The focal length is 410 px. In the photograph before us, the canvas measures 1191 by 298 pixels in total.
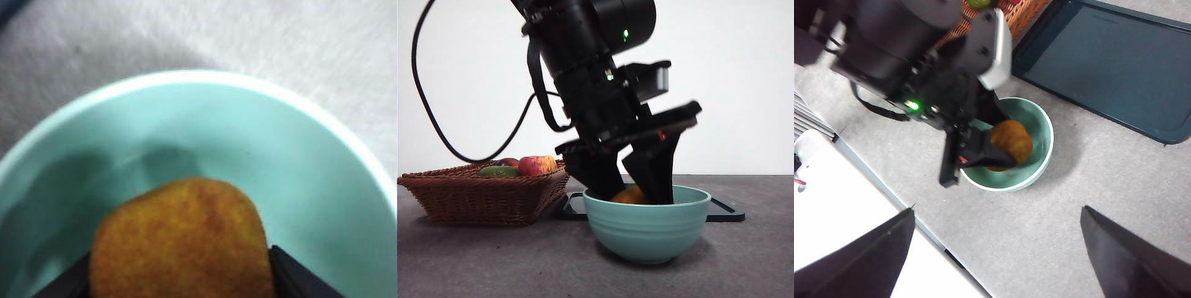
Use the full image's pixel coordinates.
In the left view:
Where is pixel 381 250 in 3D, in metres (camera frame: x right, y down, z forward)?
(0.053, 0.029, 0.121)

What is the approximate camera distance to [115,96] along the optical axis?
111 millimetres

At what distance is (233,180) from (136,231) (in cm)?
6.9

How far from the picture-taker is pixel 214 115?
0.131m

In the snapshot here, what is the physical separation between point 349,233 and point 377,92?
8.1 cm

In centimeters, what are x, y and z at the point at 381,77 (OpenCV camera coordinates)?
(8.0, -3.1, 18.7)

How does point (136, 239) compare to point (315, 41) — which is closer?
point (136, 239)

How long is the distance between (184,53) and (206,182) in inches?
3.17

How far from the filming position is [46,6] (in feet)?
0.530

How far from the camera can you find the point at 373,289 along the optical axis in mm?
120

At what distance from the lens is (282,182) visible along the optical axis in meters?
0.146

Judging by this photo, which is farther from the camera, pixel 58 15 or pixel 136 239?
pixel 58 15

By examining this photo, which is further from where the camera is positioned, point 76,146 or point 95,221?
point 95,221

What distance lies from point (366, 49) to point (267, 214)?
3.47 inches

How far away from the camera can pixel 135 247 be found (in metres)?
0.094

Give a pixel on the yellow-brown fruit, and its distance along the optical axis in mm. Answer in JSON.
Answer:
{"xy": [186, 279], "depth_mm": 90}

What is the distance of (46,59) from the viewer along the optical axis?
15.9 cm

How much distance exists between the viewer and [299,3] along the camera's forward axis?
0.600 feet
